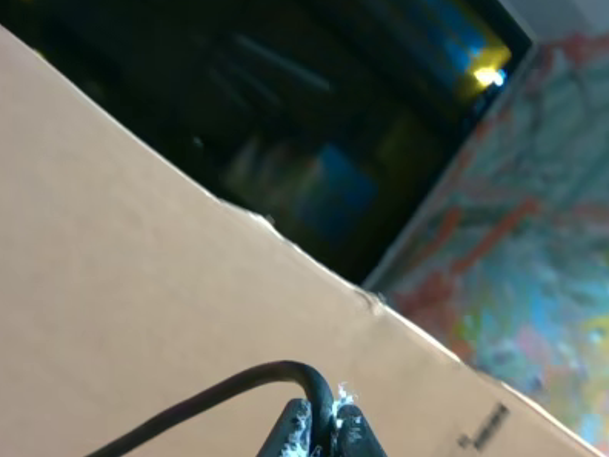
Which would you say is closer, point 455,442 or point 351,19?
point 455,442

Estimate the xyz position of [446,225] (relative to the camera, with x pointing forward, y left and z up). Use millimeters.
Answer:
(2185, -632, 13)

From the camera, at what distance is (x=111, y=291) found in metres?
0.472

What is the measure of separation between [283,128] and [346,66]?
1.379 ft

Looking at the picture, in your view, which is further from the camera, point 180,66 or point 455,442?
point 180,66

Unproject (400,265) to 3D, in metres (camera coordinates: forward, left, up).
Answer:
(2.306, -0.450, -0.172)

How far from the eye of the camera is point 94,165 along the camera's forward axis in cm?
46.1

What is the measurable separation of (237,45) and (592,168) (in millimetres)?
1581

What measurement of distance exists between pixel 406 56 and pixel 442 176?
60.7 cm

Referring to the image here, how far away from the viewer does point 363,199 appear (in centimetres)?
251.3

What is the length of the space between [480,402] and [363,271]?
6.409 feet

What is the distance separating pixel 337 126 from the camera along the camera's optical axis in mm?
2444

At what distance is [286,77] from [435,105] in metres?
0.752

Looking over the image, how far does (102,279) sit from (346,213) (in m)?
2.083

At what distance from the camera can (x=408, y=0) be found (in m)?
2.384

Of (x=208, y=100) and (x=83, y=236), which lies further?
(x=208, y=100)

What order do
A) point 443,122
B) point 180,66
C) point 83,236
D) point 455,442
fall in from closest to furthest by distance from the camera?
point 83,236 < point 455,442 < point 180,66 < point 443,122

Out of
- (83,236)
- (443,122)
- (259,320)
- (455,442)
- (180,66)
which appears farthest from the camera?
(443,122)

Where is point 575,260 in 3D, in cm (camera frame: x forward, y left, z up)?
(146.3, -82.3, -9.7)

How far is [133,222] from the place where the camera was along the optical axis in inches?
18.59

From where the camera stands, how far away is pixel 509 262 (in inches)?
67.22

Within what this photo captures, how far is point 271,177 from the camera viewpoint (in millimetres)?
2438

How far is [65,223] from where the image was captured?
46.0 cm
